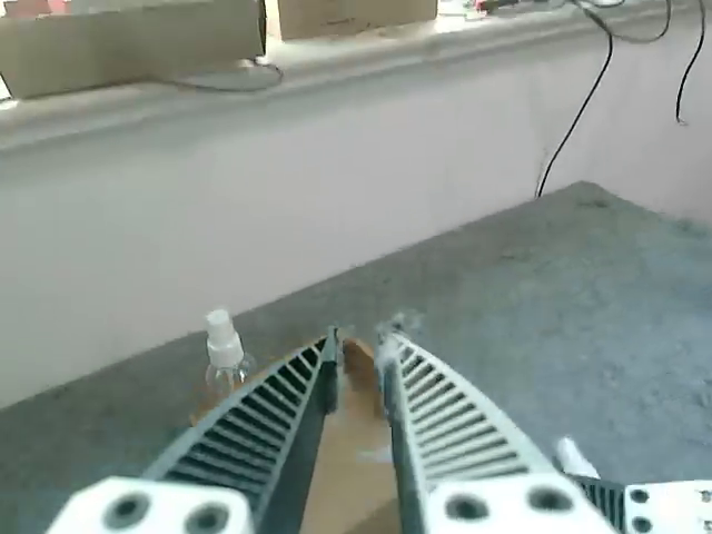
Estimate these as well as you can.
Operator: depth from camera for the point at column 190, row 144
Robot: about 0.463m
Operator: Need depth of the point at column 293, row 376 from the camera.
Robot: about 0.112m
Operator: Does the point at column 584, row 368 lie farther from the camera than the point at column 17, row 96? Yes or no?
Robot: yes
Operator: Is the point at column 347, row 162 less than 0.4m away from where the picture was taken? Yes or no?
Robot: no
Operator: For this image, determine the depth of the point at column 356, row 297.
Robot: about 0.579m
